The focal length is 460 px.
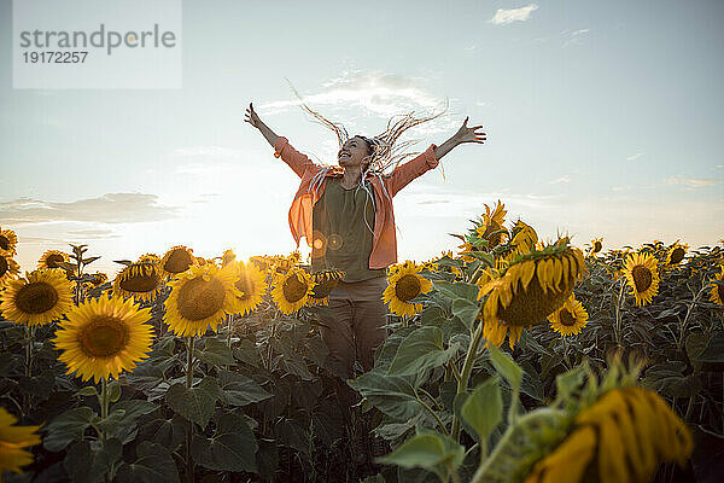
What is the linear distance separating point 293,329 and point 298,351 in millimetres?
197

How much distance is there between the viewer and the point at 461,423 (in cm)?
149

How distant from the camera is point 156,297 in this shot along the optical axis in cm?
500

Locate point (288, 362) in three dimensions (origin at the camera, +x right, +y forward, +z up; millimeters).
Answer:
(-526, 3283, -874)

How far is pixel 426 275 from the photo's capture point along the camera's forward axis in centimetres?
195

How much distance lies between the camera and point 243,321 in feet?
13.8

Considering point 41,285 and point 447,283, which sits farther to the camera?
point 41,285

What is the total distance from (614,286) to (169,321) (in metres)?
4.53

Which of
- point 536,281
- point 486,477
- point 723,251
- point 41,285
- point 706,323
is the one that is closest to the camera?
point 486,477

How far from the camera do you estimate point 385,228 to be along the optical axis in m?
4.90

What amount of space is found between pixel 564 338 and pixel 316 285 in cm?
207

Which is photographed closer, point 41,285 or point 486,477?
point 486,477

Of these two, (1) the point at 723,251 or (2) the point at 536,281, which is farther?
(1) the point at 723,251

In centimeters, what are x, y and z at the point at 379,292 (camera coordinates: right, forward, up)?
(18, 475, -53)

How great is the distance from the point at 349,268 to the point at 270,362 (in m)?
1.55

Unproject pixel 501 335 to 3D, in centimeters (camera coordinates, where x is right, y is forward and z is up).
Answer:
(48, 156, -32)

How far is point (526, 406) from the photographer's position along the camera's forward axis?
378cm

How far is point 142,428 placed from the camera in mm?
2225

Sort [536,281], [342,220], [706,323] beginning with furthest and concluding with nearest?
1. [342,220]
2. [706,323]
3. [536,281]

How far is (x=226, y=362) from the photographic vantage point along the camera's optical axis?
230cm

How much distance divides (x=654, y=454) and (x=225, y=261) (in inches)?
164

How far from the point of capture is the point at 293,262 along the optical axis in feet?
14.6

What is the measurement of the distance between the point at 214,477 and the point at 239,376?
0.52 meters
